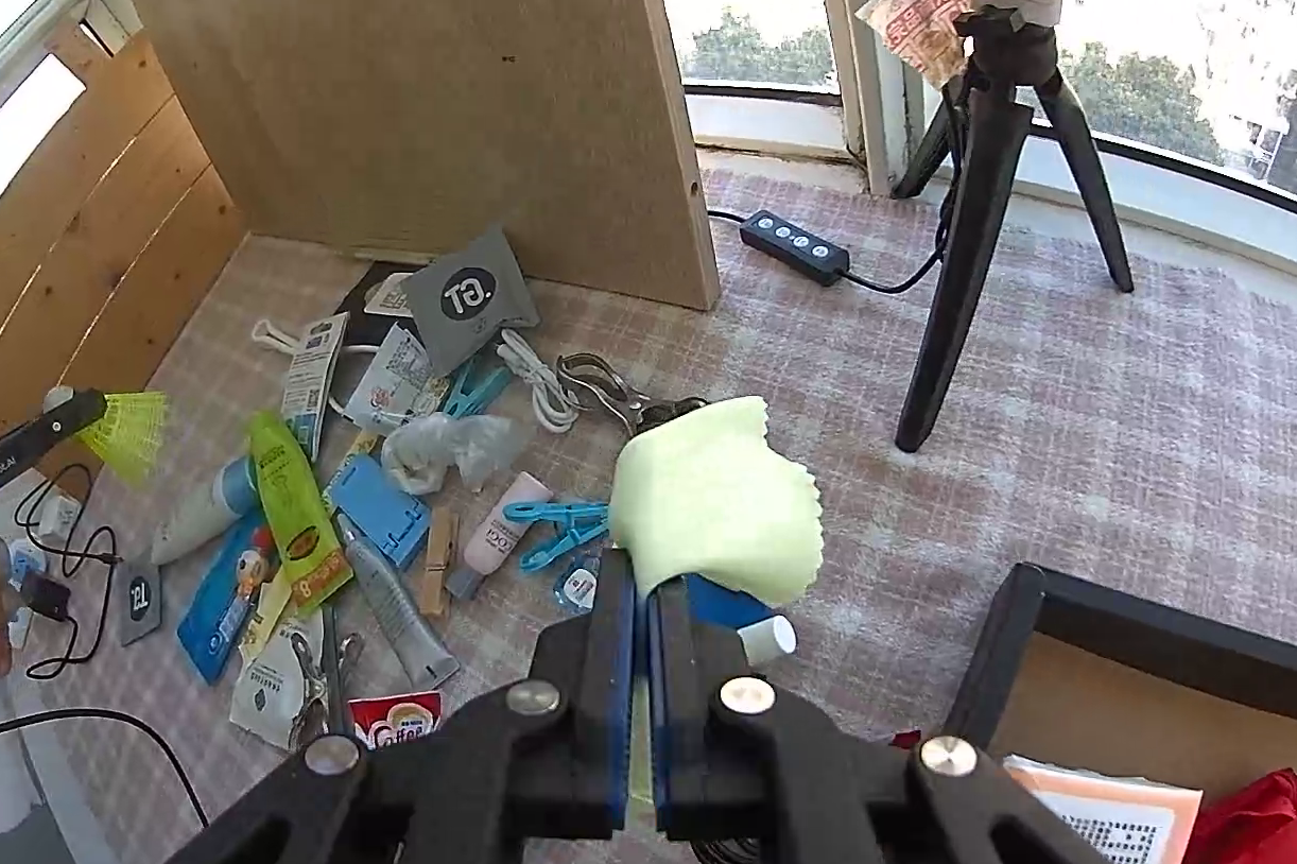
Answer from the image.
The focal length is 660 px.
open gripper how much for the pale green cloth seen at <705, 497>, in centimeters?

Approx. 4 cm.

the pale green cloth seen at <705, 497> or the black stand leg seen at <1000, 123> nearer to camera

The pale green cloth.

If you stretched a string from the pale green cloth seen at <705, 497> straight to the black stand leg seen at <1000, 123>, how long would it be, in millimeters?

Approx. 175 mm.

